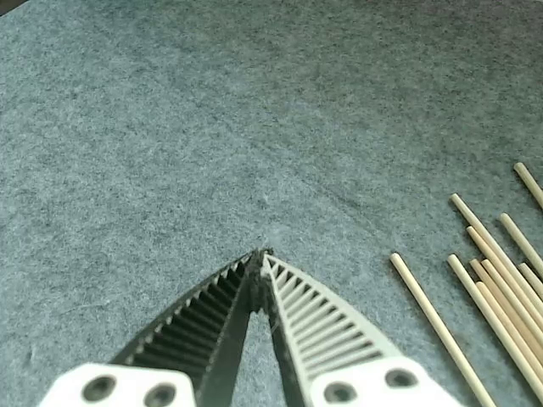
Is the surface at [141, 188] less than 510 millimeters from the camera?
yes
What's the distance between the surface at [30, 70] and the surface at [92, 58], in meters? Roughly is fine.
I get 0.05 meters.
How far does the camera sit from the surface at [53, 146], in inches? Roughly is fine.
11 inches from the camera.
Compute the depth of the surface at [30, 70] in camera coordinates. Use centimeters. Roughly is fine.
The surface at [30, 70] sits about 30 centimeters away.
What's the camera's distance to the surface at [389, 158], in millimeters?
Estimated at 266 millimeters.
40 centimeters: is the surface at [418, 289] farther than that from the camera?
no
